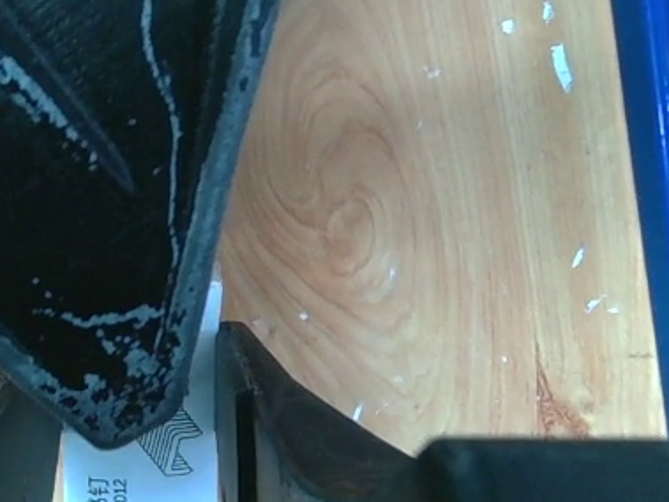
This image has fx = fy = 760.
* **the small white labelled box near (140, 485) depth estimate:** 5.5 inches
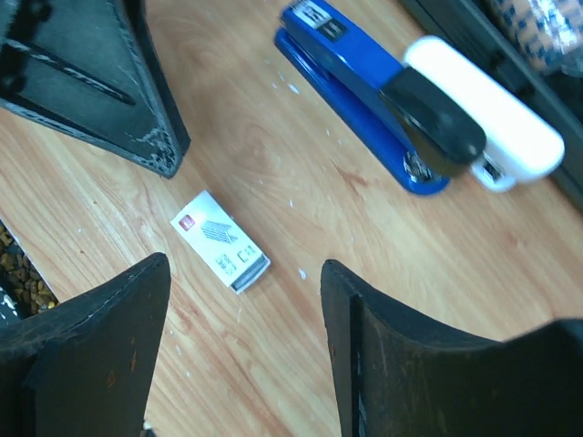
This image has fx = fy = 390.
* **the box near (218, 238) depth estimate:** 9.3 inches
